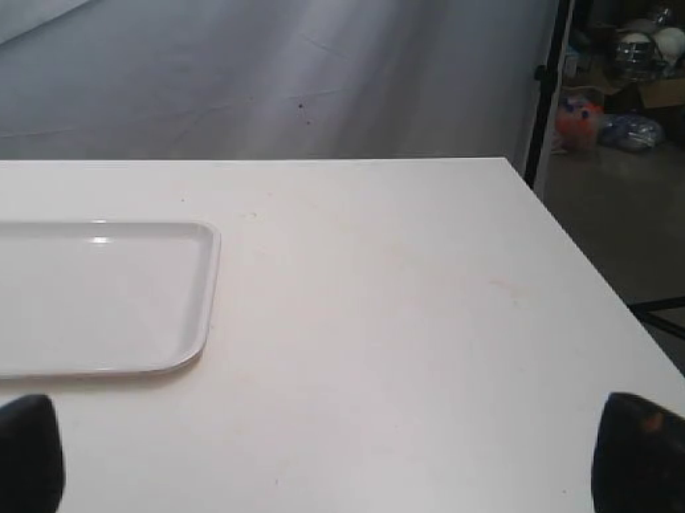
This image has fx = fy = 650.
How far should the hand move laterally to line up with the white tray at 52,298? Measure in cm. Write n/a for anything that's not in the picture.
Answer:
19.2 left
